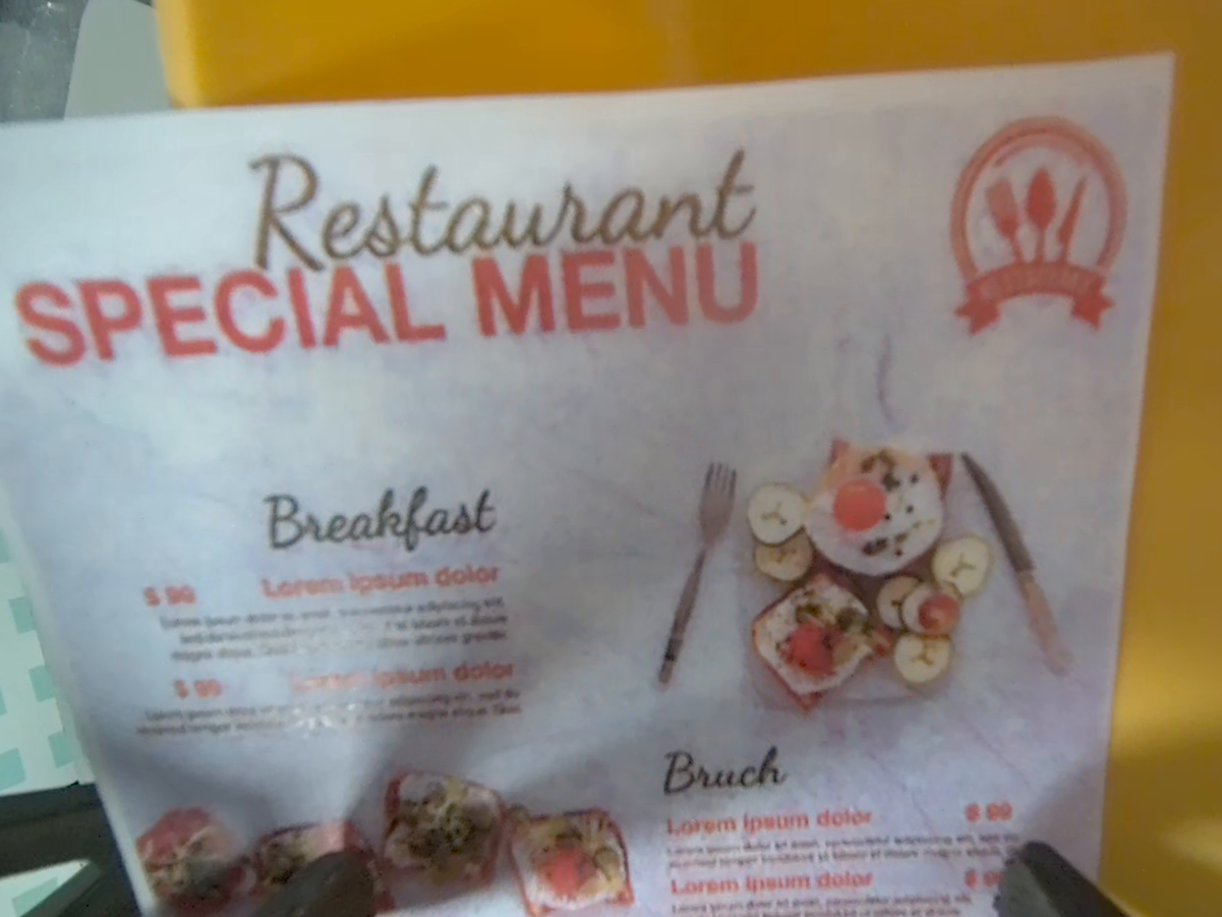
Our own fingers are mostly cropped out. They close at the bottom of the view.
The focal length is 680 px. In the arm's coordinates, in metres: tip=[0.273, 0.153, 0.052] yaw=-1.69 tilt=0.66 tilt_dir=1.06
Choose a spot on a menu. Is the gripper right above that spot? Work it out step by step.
Menu: at (554, 461)
Going straight down, the gripper lands at: (718, 873)
Gap right in the picture ~ -0.017 m
Gap up in the picture ~ 0.057 m
Picture right, in the arm's axes = (cos(yaw), sin(yaw)) = (cos(-1.69), sin(-1.69)) = (-0.119, -0.993)
Picture up, in the arm's axes = (-sin(yaw), cos(yaw)) = (0.993, -0.119)
Move = gap right * picture right + gap up * picture up = -0.017 * (-0.119, -0.993) + 0.057 * (0.993, -0.119) = (0.059, 0.010) m
Goal = tip + move = (0.273, 0.153) + (0.059, 0.010) = (0.332, 0.163) m
Length of the move = sqrt(0.059**2 + 0.010**2) = 0.060 m
Lined up (within 0.02 m)? 0.060 >= 0.02, so no
